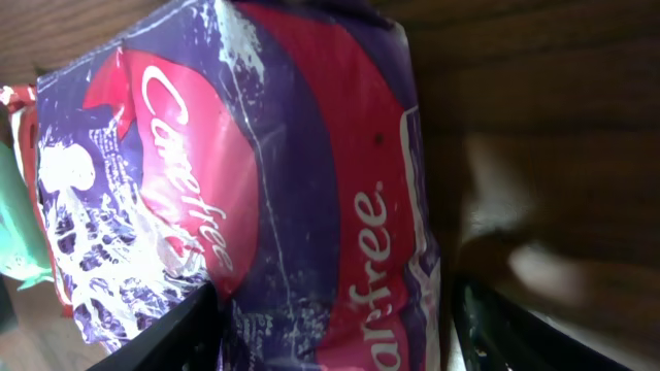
| the pale green pack offset left or right | left 22.4 cm |
